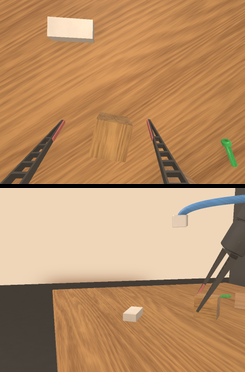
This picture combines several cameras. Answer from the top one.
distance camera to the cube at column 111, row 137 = 13.5 cm.
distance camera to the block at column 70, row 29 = 15.6 cm.
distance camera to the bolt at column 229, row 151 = 18.9 cm.
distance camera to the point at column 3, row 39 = 16.2 cm.
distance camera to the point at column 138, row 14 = 17.9 cm.
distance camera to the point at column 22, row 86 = 16.6 cm.
